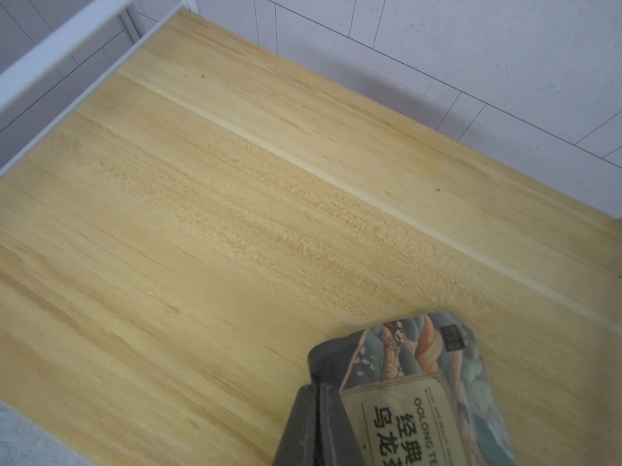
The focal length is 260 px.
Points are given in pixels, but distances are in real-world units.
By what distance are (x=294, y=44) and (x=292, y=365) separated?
46.7 cm

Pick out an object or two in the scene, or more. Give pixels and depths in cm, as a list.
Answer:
- tea bag (419,387): 9.1 cm

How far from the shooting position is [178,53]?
158 millimetres

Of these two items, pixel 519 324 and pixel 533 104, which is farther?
pixel 533 104

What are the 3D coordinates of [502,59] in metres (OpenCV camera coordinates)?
(0.224, -0.189, 0.312)

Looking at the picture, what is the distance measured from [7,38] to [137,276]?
0.613 metres

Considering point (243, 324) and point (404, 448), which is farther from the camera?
point (243, 324)

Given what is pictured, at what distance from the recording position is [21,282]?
10.8cm

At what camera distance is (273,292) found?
0.110 m

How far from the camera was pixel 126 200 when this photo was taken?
0.404 feet

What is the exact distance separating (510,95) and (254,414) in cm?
42.8

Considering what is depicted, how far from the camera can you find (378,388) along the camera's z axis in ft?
0.298

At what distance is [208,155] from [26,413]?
0.116 m

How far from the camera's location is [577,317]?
115 mm

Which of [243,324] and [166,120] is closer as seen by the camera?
[243,324]

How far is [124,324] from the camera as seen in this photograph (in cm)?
10.4

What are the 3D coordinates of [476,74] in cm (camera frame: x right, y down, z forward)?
(21.0, -18.6, 33.5)

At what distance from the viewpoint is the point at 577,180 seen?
0.366 m
